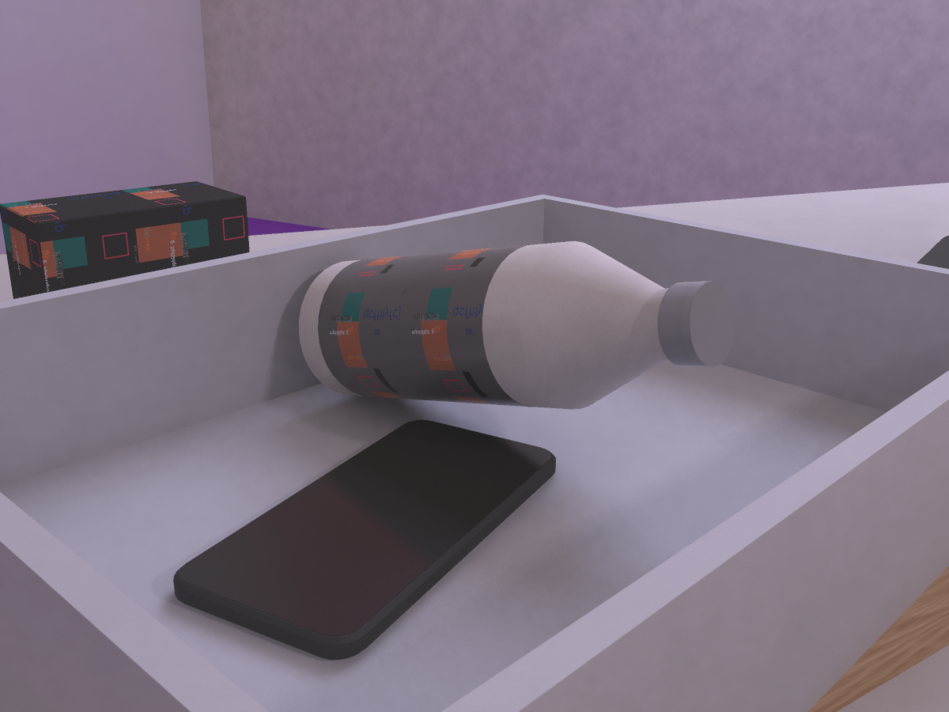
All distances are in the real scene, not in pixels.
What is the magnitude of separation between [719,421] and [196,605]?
0.844 ft

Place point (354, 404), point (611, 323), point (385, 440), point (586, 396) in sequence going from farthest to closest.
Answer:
point (354, 404) → point (385, 440) → point (586, 396) → point (611, 323)

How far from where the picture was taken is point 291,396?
1.601 ft

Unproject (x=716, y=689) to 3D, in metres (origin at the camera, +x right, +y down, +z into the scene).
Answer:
(0.056, 0.077, 0.229)

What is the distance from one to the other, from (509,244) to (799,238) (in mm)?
358

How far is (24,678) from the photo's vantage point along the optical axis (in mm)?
232

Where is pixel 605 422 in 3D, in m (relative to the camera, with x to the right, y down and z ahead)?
(0.061, 0.031, 0.464)

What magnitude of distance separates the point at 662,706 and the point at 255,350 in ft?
1.00

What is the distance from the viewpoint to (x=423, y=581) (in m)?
0.32

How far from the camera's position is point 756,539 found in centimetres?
22.5

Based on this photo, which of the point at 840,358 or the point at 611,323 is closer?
the point at 611,323

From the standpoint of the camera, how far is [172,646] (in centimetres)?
18.5

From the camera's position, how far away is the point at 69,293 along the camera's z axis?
1.310 feet

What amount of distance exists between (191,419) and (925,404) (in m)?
0.31

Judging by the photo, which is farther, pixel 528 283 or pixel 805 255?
pixel 805 255

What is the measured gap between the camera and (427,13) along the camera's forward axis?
11.915ft

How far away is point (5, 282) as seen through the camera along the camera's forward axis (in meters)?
0.68
